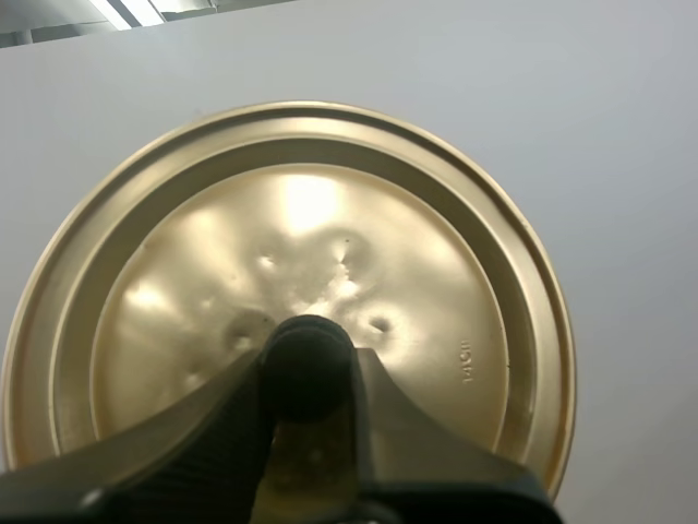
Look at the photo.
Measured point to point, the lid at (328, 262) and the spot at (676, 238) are 420 mm apart.
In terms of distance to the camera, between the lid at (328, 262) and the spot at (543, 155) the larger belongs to the spot at (543, 155).
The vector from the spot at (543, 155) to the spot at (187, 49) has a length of 370 mm.
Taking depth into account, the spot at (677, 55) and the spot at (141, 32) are 540 mm apart.
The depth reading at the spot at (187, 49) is 423 mm.
